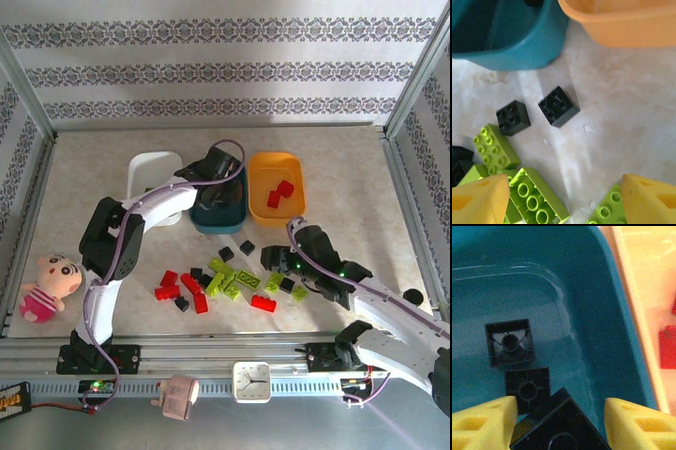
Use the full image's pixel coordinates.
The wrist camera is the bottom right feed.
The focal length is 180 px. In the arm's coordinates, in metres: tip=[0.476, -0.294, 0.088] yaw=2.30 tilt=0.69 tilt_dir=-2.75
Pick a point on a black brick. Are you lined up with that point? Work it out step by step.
Black brick: pixel (558, 429)
Spot straight below the gripper: (560, 406)
Offset right in the image ≈ -0.003 m
Offset up in the image ≈ -0.009 m
Image right, in the arm's axes = (cos(yaw), sin(yaw)) = (cos(2.30), sin(2.30)) = (-0.666, 0.746)
Image up, in the arm's axes = (-sin(yaw), cos(yaw)) = (-0.746, -0.666)
Move = offset right · image right + offset up · image up = -0.003 · (-0.666, 0.746) + (-0.009) · (-0.746, -0.666) = (0.009, 0.004) m
Target = tip + move = (0.476, -0.294) + (0.009, 0.004) = (0.485, -0.290) m
Length of the move = √(0.009² + 0.004²) = 0.010 m
Lined up (within 0.02 m)? 0.010 < 0.02, so yes
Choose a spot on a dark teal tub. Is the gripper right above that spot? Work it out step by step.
Dark teal tub: pixel (594, 291)
Spot straight below the gripper: (560, 406)
Offset right in the image ≈ 0.030 m
Offset up in the image ≈ 0.075 m
Image right, in the arm's axes = (cos(yaw), sin(yaw)) = (cos(2.30), sin(2.30)) = (-0.666, 0.746)
Image up, in the arm's axes = (-sin(yaw), cos(yaw)) = (-0.746, -0.666)
Move = offset right · image right + offset up · image up = 0.030 · (-0.666, 0.746) + 0.075 · (-0.746, -0.666) = (-0.076, -0.028) m
Target = tip + move = (0.476, -0.294) + (-0.076, -0.028) = (0.400, -0.322) m
Length of the move = √((-0.076)² + (-0.028)²) = 0.081 m
Lined up (within 0.02 m)? 0.081 ≥ 0.02, so no
